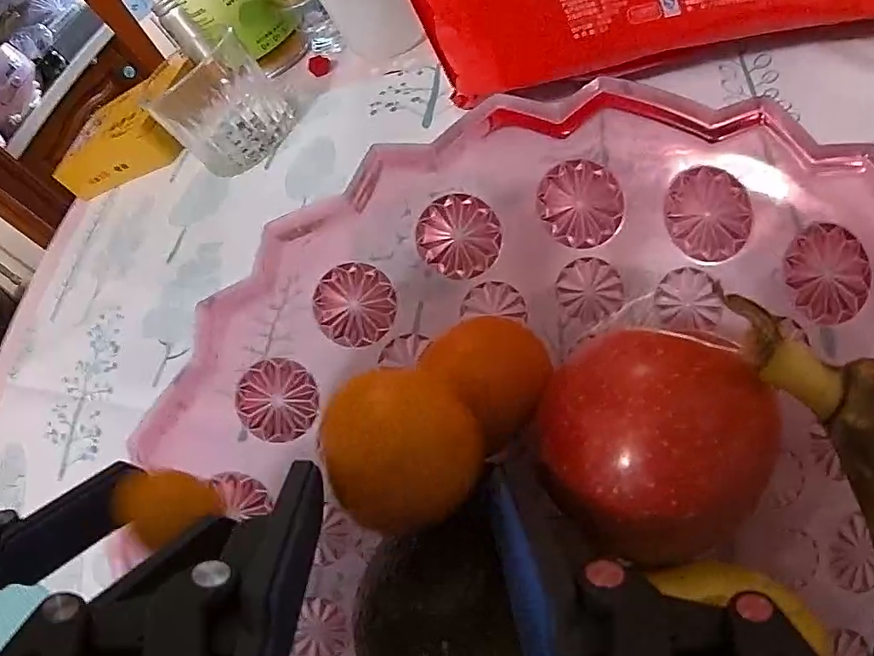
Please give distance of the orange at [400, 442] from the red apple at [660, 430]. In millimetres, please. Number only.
58
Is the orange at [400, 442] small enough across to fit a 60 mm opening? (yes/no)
yes
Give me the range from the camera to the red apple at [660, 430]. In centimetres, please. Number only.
10.1
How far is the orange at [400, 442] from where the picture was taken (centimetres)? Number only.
11.6
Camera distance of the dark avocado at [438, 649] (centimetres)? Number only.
10.8
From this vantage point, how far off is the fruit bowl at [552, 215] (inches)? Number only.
6.6
